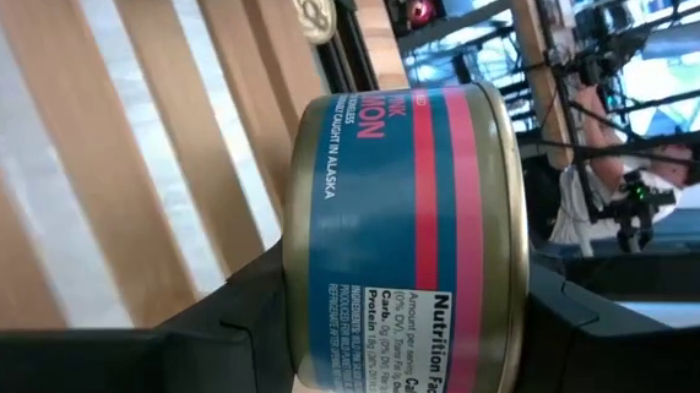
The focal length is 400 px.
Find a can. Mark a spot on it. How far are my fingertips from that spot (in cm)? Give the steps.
Where the fingertips would meet: pixel (379, 252), depth: about 11.0 cm
Can: pixel (406, 232), depth: about 7.3 cm
Ahead = object depth - fingertip depth = 7.3 - 11.0 = -3.7 cm
Right of the fingertips: about 0.1 cm
Down from the fingertips: about -1.0 cm
Straight-line distance = sqrt(ahead^2 + right^2 + down^2) = sqrt((-3.7)^2 + 0.1^2 + (-1.0)^2) = 3.8 cm
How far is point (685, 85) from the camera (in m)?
2.376
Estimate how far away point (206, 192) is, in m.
0.115
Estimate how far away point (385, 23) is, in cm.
56.5
